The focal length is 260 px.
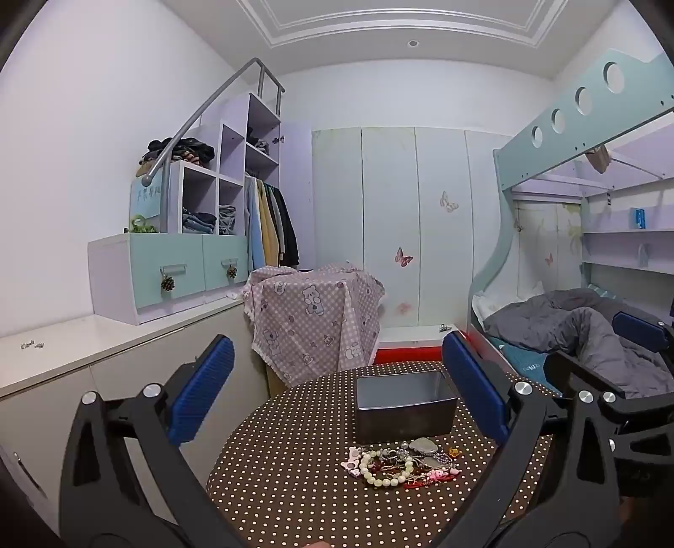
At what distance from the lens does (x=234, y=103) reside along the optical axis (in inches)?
50.77

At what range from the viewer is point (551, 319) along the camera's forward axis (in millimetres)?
1013

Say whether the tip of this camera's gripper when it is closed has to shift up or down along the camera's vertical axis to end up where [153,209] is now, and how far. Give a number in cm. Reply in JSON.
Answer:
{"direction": "up", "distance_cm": 24.1}

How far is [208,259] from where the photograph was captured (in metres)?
1.002

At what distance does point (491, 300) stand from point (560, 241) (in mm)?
800

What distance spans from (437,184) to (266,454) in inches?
70.46

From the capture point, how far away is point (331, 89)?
1.778 meters

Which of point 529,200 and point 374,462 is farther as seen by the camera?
point 529,200

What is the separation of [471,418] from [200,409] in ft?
1.329

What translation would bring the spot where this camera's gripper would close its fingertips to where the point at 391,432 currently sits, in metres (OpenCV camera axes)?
(0.072, 0.199, 0.165)

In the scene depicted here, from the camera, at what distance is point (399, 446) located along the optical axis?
0.288 meters

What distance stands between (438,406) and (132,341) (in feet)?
2.338

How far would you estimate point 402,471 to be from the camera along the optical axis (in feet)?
0.749

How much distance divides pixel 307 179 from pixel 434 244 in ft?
3.220

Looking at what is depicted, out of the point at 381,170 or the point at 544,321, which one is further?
the point at 381,170

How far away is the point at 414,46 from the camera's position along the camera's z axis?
4.828 feet

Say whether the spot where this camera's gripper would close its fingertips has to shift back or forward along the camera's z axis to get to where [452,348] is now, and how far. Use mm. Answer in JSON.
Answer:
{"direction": "back", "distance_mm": 30}

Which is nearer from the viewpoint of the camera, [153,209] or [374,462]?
[374,462]

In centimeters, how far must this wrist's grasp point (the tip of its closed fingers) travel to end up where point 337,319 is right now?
98.0

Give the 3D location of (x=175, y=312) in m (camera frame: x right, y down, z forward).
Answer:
(-0.588, 0.186, 0.798)

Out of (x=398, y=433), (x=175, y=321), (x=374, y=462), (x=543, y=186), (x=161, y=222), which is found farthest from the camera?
(x=543, y=186)

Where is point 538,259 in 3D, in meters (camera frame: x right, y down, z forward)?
(1.502, -0.008, 1.540)

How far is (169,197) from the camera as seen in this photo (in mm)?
835

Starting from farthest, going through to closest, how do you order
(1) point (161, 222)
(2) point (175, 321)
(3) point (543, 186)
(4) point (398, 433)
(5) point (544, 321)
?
(3) point (543, 186), (5) point (544, 321), (1) point (161, 222), (2) point (175, 321), (4) point (398, 433)

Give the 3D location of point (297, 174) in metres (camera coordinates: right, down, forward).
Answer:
(-0.288, -0.607, 1.753)

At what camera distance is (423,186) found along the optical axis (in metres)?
1.692

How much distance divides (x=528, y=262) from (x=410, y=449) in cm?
184.8
